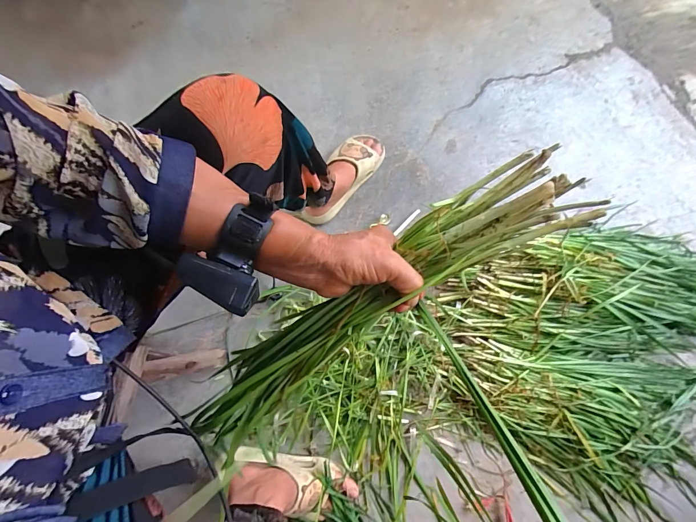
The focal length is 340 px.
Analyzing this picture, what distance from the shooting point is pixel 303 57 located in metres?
0.85

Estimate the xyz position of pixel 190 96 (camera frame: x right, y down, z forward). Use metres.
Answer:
(-0.143, -0.151, 0.306)

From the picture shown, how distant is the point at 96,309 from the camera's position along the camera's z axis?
14.08 inches

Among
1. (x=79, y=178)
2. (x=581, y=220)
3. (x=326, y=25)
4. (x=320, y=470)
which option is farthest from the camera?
(x=326, y=25)

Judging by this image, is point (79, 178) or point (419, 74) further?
point (419, 74)

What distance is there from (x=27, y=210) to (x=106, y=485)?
0.27 metres

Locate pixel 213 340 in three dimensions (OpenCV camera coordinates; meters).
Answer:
(-0.285, 0.168, 0.709)

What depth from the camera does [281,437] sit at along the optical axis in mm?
655

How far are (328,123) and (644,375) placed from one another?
88.2 centimetres

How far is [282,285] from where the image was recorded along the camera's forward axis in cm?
71.0

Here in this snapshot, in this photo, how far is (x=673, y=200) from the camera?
78.5 cm

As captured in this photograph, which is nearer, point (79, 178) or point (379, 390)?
point (79, 178)

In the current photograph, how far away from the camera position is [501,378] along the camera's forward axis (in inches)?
25.49

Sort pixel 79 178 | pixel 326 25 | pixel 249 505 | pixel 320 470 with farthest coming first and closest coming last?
pixel 326 25 > pixel 320 470 > pixel 249 505 > pixel 79 178

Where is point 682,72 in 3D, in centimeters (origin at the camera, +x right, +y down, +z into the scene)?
(86.7, -49.0, 87.1)

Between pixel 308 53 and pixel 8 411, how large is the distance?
2.977 feet

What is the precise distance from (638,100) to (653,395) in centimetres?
70.4

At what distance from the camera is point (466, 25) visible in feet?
2.97

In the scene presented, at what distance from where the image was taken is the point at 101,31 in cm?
90.2

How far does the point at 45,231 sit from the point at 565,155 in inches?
37.71

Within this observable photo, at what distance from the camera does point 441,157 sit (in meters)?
0.81

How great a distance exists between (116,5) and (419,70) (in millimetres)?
814

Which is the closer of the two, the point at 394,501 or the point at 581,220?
the point at 581,220
